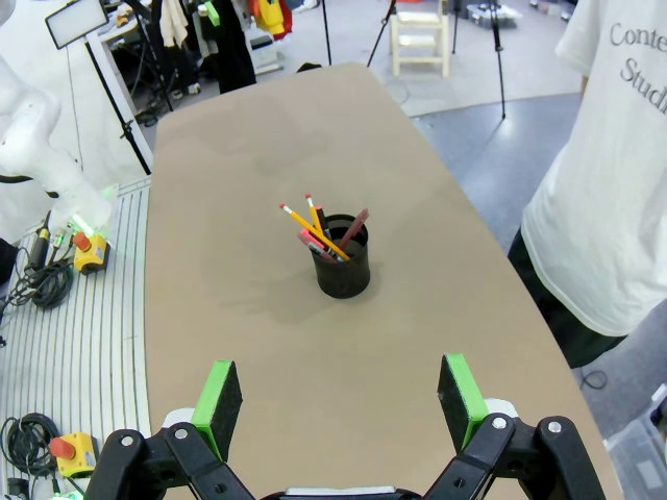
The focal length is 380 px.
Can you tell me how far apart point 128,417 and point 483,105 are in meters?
2.639

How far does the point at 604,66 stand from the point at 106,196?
121.4 centimetres

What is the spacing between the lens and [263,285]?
1.952 feet

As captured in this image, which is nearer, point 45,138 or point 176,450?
point 176,450

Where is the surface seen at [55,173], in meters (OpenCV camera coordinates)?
(-0.675, -0.215, 0.725)

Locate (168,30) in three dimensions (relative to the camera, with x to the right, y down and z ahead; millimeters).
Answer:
(-851, -1185, 1557)

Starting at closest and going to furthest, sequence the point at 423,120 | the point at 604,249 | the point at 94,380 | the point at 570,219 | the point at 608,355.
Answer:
the point at 604,249 → the point at 570,219 → the point at 94,380 → the point at 608,355 → the point at 423,120

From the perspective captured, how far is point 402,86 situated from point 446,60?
416mm

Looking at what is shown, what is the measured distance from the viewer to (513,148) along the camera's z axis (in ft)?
6.819

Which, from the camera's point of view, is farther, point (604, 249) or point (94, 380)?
point (94, 380)

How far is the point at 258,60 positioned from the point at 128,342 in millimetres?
2877

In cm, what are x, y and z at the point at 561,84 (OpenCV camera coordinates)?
(186.2, -145.5, 248.2)

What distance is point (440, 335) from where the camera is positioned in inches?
20.27

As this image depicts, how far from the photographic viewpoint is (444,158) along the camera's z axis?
207.7 cm

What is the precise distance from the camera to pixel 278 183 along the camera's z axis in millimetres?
726

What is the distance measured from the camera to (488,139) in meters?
2.143

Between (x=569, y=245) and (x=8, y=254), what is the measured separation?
5.143 ft

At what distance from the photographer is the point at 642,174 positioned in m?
0.376

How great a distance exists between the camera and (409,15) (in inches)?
94.59

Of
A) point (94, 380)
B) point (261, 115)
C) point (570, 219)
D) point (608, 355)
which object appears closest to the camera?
point (570, 219)

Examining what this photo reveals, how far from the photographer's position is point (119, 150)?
166.2cm

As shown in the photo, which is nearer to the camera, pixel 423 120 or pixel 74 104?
pixel 74 104

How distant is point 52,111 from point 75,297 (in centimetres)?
46.3
